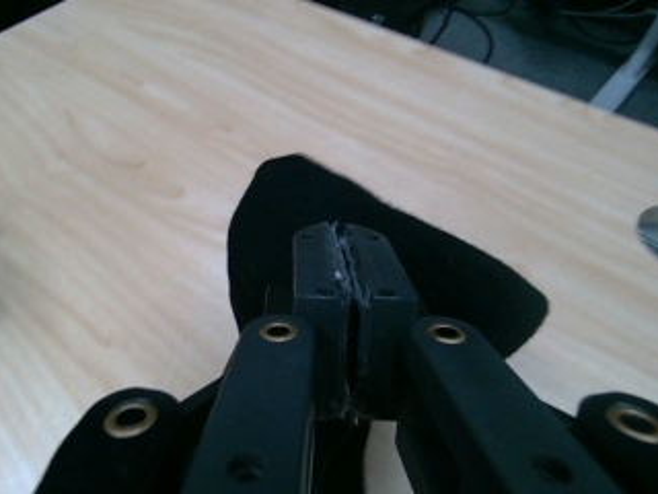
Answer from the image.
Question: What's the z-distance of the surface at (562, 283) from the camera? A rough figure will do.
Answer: 10 inches.

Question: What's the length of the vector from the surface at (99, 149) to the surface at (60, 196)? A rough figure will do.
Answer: 2 inches.

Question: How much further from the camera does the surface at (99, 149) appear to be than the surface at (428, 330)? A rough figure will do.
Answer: 9 inches.

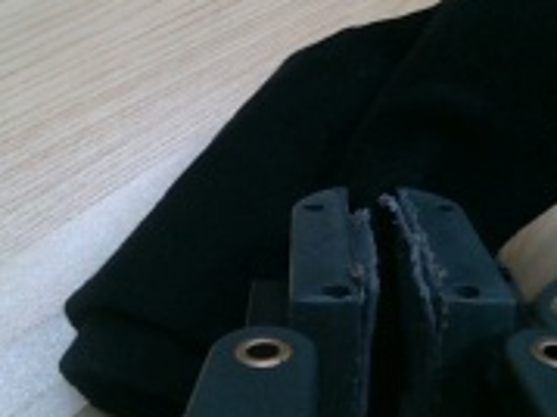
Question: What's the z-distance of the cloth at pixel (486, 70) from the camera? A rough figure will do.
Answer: 4 inches.

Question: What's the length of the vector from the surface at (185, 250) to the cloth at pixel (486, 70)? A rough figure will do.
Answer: 2 inches.

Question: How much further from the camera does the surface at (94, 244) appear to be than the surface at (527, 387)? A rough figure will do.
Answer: 4 inches.

